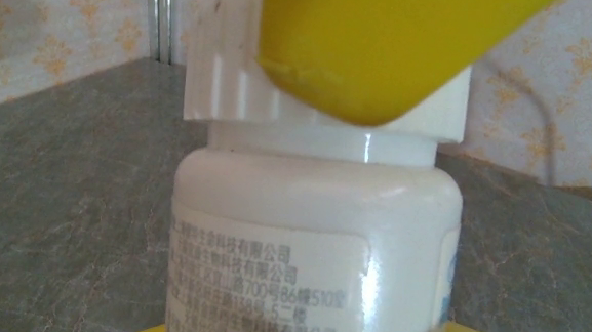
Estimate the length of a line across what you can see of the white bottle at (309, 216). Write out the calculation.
Physical size ≈ 4.2 cm
Edge pixels: (173, 208), (459, 225)
Size in pixels = √((459 − 173)² + (225 − 208)²) = 287 px
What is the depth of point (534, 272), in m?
0.378
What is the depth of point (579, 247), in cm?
42.1
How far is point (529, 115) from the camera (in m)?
0.551
